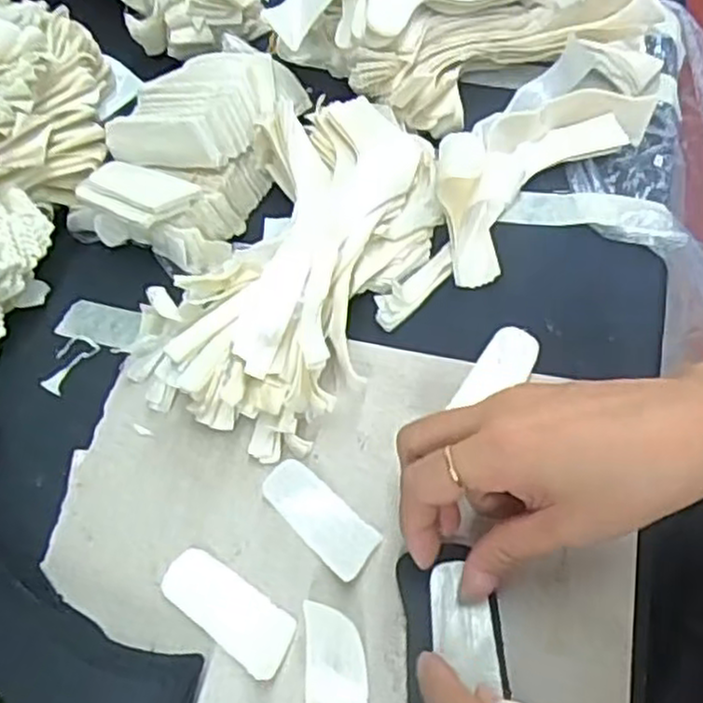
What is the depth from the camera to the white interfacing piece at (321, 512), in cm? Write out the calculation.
Opposite edges: (269, 473), (366, 562)
Physical size parallel to the image plane ≈ 6.2 cm
Apparent size = √((366 − 269)² + (562 − 473)²) = 132 px
Focal length ≈ 750 px
Distance from the camera = focal length × physical size ÷ apparent size = 750 × 6.2 ÷ 132 = 35.2 cm
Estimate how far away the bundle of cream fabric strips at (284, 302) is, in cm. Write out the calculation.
Opposite edges: (376, 104), (155, 410)
Physical size parallel to the image plane ≈ 20.4 cm
Apparent size = √((376 − 155)² + (410 − 104)²) = 377 px
Distance from the camera = focal length × physical size ÷ apparent size = 750 × 20.4 ÷ 377 = 40.6 cm
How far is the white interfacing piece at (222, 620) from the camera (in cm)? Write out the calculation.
Opposite edges: (175, 559), (284, 658)
Physical size parallel to the image plane ≈ 6.6 cm
Apparent size = √((284 − 175)² + (658 − 559)²) = 147 px
Distance from the camera = focal length × physical size ÷ apparent size = 750 × 6.6 ÷ 147 = 33.7 cm
